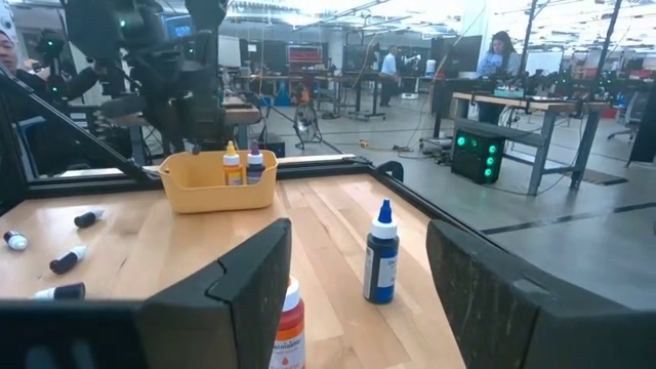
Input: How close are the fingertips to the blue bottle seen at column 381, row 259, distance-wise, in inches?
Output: 10.2 inches, roughly.
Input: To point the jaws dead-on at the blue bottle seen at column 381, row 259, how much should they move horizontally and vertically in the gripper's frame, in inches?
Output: It's 1.9 inches right and 5.8 inches down in the gripper's frame.
